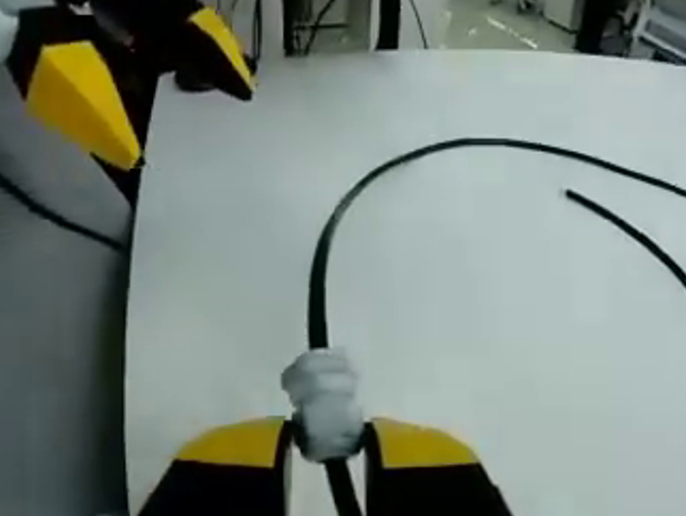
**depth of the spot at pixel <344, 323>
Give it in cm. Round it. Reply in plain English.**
I'd estimate 27 centimeters.

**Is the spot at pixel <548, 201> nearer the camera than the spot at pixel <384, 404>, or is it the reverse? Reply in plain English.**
The spot at pixel <384, 404> is the nearer one.

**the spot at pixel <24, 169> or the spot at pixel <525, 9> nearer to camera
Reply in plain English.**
The spot at pixel <24, 169>, I think.

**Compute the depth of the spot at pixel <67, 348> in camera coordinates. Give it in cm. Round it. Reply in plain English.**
About 23 centimeters from the camera.

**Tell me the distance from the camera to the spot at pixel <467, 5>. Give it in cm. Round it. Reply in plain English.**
Approximately 374 centimeters.

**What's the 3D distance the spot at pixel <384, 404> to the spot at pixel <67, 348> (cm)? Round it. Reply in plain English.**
The distance is about 19 centimeters.

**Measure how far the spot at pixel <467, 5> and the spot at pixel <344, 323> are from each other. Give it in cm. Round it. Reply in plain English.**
roughly 443 centimeters

